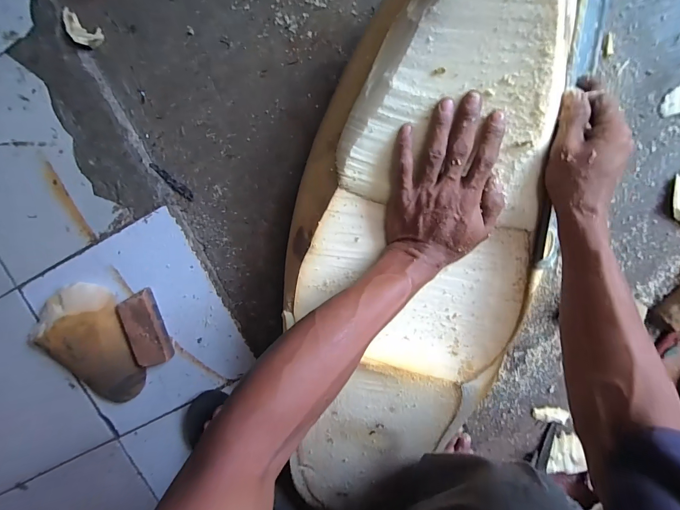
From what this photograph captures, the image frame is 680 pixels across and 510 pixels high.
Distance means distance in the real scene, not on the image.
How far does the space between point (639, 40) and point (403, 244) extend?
0.427 m

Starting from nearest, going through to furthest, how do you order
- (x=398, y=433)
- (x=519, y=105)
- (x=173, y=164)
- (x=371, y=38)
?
1. (x=519, y=105)
2. (x=371, y=38)
3. (x=398, y=433)
4. (x=173, y=164)

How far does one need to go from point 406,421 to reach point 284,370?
248mm

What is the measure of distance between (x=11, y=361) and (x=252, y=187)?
56.0 centimetres

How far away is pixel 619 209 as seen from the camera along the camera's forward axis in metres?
0.481

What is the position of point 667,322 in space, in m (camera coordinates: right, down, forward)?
(0.458, 0.094, 0.477)

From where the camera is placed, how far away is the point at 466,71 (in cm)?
32.8

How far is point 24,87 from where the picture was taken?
1.748 ft

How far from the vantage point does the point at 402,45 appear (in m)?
0.334

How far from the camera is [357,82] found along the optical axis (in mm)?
399

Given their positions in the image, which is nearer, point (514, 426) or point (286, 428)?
point (286, 428)

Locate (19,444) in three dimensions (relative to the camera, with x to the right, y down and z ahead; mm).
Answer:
(-637, 378, 714)

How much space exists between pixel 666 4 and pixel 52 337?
975mm

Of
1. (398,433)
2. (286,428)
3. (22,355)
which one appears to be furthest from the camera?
(22,355)

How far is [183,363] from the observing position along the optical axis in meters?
0.575

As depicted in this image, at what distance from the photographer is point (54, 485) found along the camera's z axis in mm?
626

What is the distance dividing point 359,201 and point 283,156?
188mm

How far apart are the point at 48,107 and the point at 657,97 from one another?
0.863 meters

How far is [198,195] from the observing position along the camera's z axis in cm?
55.1

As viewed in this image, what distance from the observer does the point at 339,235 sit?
41.5 cm

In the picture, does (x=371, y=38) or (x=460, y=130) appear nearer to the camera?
(x=460, y=130)

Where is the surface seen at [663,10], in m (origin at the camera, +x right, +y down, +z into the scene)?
(0.417, -0.316, 0.441)
